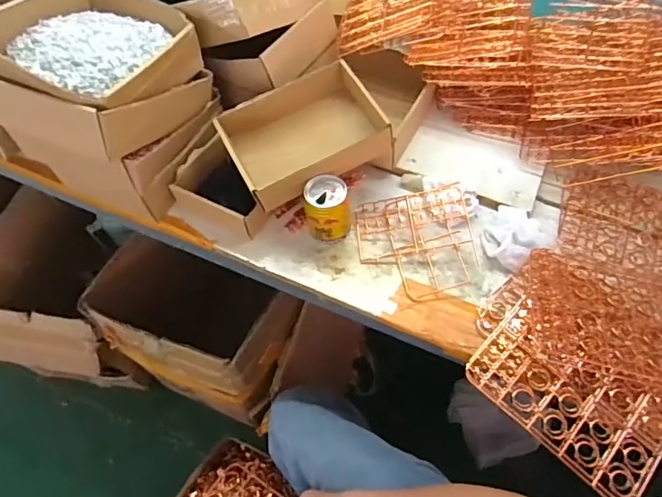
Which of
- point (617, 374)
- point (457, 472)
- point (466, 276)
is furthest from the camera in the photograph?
point (457, 472)

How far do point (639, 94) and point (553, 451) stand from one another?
505mm

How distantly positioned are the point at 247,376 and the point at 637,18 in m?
0.92

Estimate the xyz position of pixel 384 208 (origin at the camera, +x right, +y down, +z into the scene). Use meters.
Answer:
(0.085, -0.061, 0.720)

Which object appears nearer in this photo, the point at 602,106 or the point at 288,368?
the point at 602,106

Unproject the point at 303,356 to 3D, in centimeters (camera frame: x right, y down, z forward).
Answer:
(-6.2, 27.5, 123.3)

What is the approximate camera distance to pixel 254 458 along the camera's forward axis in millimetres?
991

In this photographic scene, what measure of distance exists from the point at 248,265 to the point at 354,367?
613mm

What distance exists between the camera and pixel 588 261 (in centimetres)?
64.5

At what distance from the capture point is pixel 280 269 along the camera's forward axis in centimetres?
70.2

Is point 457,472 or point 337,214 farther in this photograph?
point 457,472

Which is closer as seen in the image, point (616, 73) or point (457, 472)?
point (616, 73)

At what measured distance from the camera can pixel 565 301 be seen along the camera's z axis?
598 mm

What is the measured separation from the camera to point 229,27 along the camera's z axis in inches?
26.96

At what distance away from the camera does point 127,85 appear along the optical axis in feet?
2.02

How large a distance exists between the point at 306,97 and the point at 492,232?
0.34 meters

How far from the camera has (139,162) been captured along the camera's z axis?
67.6 cm

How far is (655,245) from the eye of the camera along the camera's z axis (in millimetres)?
646

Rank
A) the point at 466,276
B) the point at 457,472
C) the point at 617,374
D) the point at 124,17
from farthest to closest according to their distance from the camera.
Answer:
the point at 457,472, the point at 124,17, the point at 466,276, the point at 617,374

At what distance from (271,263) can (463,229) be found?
0.935ft

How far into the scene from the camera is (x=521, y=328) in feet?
1.95

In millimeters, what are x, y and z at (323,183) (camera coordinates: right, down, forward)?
(-7, -91, 669)

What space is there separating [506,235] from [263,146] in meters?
0.38
